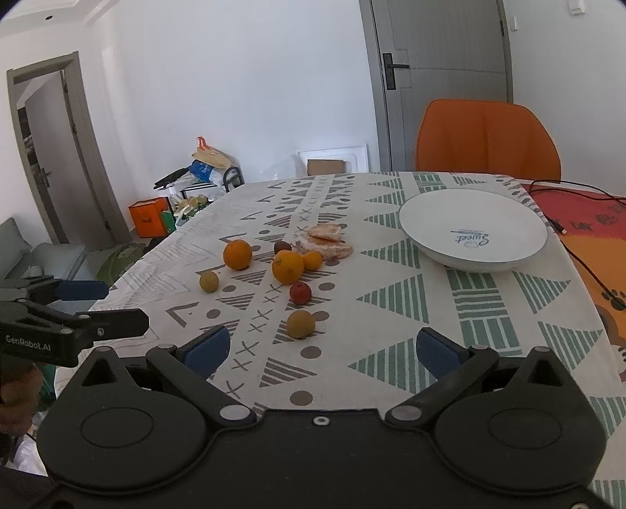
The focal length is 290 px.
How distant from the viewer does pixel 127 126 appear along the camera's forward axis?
1984mm

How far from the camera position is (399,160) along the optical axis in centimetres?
172.1

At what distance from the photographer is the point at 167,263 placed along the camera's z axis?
0.441m

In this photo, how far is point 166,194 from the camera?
6.866 feet

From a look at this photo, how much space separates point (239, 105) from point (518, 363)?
2.096 m

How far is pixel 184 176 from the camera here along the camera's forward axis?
195.6 cm

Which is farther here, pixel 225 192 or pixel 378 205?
pixel 225 192

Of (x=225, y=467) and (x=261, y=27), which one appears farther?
(x=261, y=27)

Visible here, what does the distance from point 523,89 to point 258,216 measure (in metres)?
1.611

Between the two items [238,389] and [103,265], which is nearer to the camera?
[238,389]

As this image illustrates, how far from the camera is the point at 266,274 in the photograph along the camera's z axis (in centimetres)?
37.3

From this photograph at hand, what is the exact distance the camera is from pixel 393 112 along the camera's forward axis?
1.568 metres

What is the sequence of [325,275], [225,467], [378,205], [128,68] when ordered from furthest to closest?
1. [128,68]
2. [378,205]
3. [325,275]
4. [225,467]

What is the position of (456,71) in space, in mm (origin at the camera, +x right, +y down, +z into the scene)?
(785, -1096, 1319)

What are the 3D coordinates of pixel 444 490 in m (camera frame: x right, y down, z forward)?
(0.020, 0.038, 0.033)

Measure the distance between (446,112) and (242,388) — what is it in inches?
34.03

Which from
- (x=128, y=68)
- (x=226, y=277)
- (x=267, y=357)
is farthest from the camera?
(x=128, y=68)

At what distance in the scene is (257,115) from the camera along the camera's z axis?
1769mm

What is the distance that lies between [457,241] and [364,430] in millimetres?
355

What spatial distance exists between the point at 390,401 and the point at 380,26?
72.27 inches

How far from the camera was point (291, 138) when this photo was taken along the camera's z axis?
181.3 cm

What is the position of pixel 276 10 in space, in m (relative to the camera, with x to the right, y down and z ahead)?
(-0.284, -1.561, 1.322)

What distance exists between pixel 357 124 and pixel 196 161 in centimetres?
113.5
